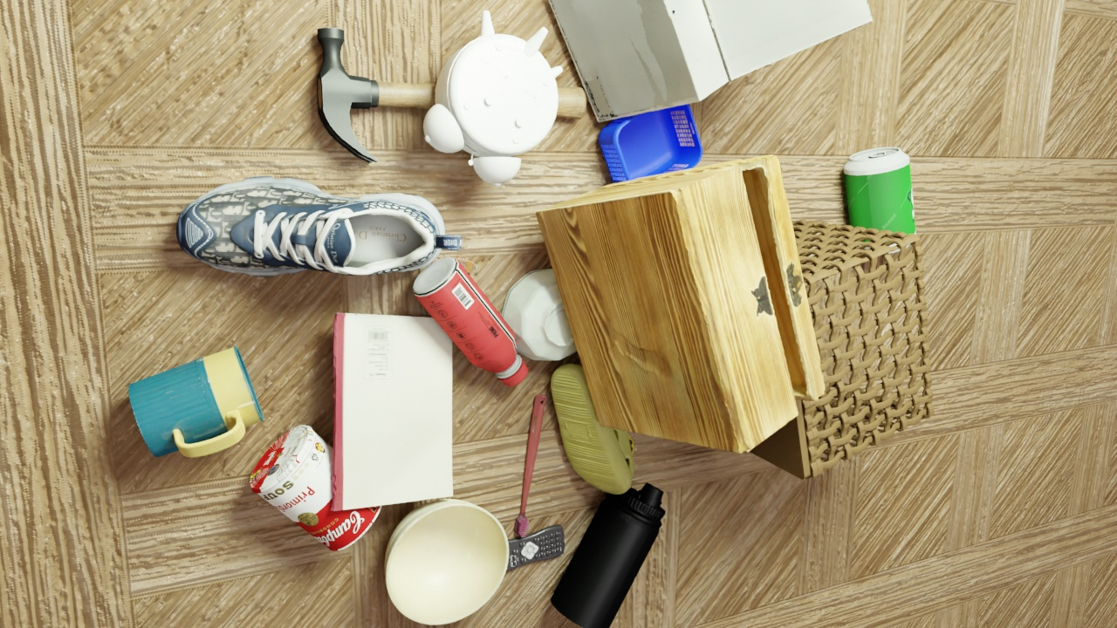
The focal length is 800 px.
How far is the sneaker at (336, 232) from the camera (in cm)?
79.8
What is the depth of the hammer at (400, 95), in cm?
88.8
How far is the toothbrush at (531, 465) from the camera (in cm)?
102.9
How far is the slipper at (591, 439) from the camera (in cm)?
103.1
